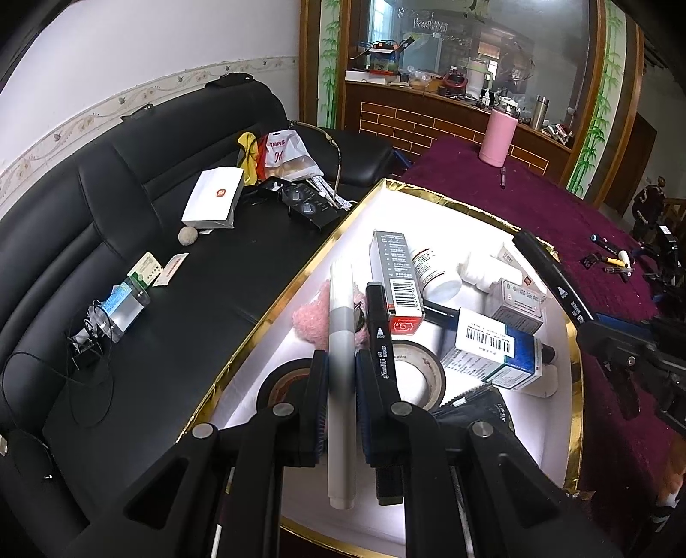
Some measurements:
1. the depth at the surface at (x=465, y=262)?
A: 2.536 m
B: 0.525 m
C: 1.154 m
D: 0.239 m
D
2. Find the distance between the surface at (x=319, y=130) and the camera.
A: 1.859 m
B: 4.849 m
C: 1.151 m
D: 3.002 m
C
3. Along the viewing direction, how far away is the surface at (x=444, y=129)?
A: 0.999 m
B: 0.375 m
C: 0.612 m
D: 0.230 m
A
4. Estimate how far from the lens the surface at (x=531, y=241) is.
A: 0.079 m
B: 0.126 m
B
5. Of the surface at (x=363, y=89) and the surface at (x=263, y=245), which sits deeper in the scene?
A: the surface at (x=263, y=245)
B: the surface at (x=363, y=89)
B
6. Q: distance between the surface at (x=444, y=129) and the surface at (x=263, y=245)?
A: 0.967 m
B: 1.892 m
A
